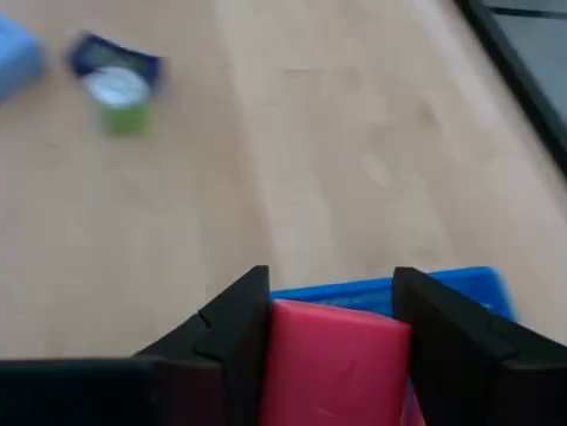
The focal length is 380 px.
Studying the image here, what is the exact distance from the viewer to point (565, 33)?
221.7 centimetres

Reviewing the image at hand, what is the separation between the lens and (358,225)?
0.28 meters

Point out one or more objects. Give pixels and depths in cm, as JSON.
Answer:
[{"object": "red block", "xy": [337, 348], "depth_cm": 7.9}]

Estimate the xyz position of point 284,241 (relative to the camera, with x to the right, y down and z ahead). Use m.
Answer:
(0.001, 0.020, 0.267)

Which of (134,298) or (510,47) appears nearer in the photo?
(134,298)

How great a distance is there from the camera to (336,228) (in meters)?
0.28

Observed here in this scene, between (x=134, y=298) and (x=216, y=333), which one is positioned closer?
(x=216, y=333)

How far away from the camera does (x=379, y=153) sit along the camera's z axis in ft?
1.06

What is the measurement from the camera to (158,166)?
274 mm

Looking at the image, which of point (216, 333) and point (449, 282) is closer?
point (216, 333)

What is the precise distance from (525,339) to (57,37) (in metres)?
0.37

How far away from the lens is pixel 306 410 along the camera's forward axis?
0.252 feet

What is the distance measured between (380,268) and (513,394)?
22.3 centimetres

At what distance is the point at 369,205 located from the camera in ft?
0.97

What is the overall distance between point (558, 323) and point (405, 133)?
19.3 centimetres

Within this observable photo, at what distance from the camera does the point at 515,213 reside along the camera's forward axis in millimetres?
323

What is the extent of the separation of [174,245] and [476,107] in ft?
1.05

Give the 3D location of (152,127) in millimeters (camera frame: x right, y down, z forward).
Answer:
(-98, -64, 288)
